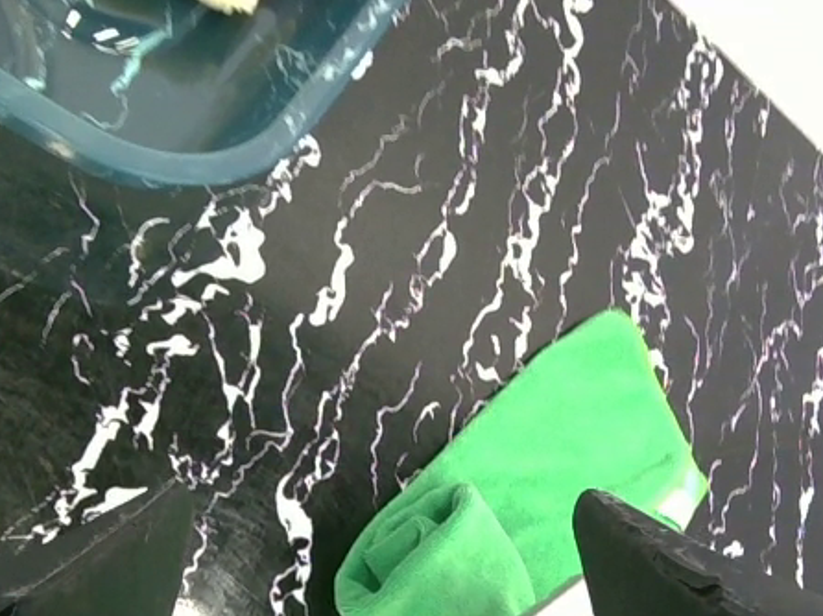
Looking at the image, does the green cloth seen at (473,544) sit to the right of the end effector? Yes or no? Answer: Yes.
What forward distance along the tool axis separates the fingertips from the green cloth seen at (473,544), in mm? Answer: 96 millimetres.
